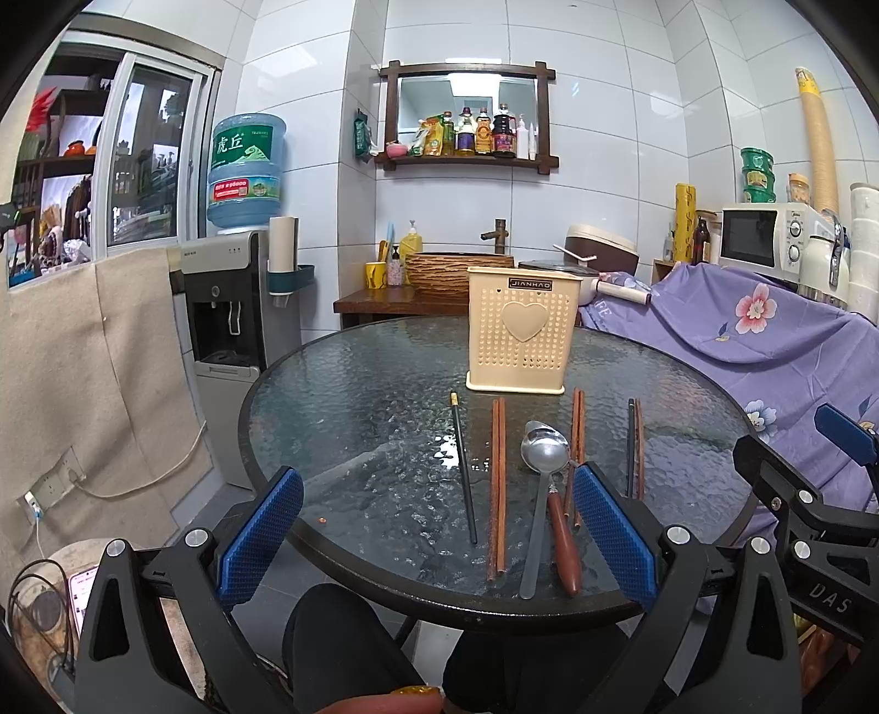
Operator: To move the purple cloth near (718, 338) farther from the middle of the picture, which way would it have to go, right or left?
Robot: right
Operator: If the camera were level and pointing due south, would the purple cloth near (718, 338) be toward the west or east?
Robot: west
